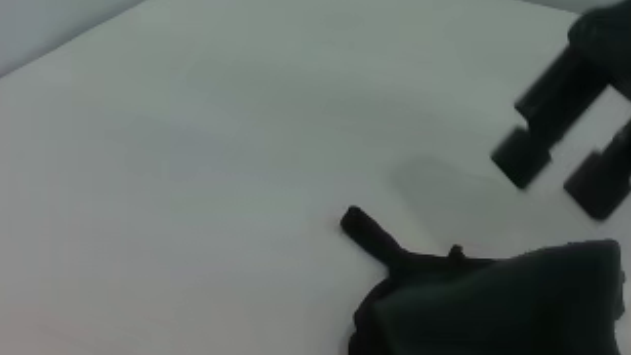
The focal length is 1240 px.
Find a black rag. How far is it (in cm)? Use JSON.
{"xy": [453, 331], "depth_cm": 51.0}
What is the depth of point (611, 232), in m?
0.62
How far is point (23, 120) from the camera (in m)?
0.66
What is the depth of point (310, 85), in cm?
74.5
